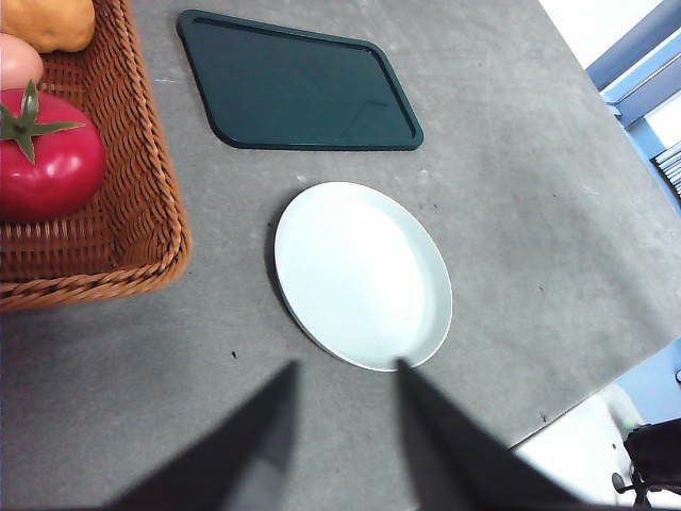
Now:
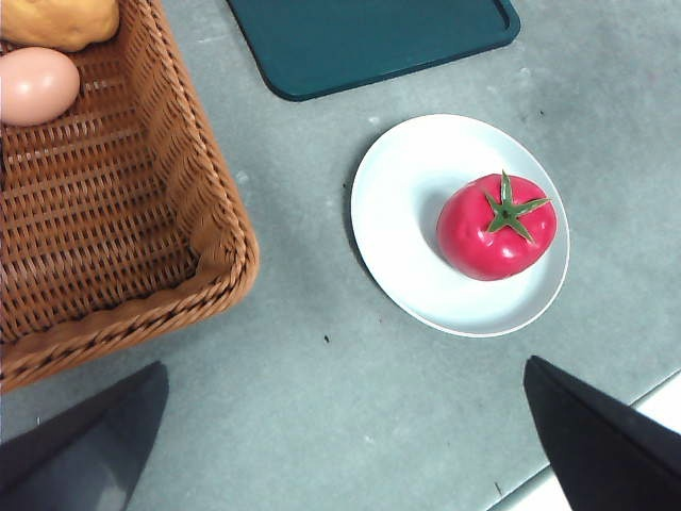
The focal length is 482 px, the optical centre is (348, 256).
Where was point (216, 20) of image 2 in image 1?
[174, 67]
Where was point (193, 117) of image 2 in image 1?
[150, 124]
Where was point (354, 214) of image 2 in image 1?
[278, 247]
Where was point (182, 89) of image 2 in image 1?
[144, 101]
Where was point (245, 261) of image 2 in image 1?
[178, 251]
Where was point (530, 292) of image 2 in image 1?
[419, 342]
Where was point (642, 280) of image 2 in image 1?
[506, 351]
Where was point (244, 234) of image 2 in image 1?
[181, 228]
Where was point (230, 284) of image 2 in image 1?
[159, 269]
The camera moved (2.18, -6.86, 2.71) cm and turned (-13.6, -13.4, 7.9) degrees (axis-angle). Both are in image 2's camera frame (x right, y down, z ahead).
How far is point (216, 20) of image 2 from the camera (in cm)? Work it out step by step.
Match in image 1: (174, 67)
Lens distortion: small
With the camera's turn undone = (174, 67) rotated by (13.6, 13.4, -7.9) degrees = (247, -42)
Disparity in y = -42 − 20 = -62 px
Pixels from centre = -42 − 256 = -298 px
Depth = (focal length × move down − pixels from centre × move ahead) / disparity = (482 × (-6.86) − (-298) × 2.71) / (-62) = (-3306.52 − (-807.58)) / (-62) = -2498.94 / (-62) = 40.3 cm
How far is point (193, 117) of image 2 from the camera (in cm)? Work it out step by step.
Match in image 1: (150, 124)
Lens distortion: small
With the camera's turn undone = (150, 124) rotated by (13.6, 13.4, -7.9) degrees = (237, 27)
Disparity in y = 27 − 117 = -90 px
Pixels from centre = 27 − 256 = -229 px
Depth = (focal length × move down − pixels from centre × move ahead) / disparity = (482 × (-6.86) − (-229) × 2.71) / (-90) = (-3306.52 − (-620.59)) / (-90) = -2685.93 / (-90) = 29.8 cm
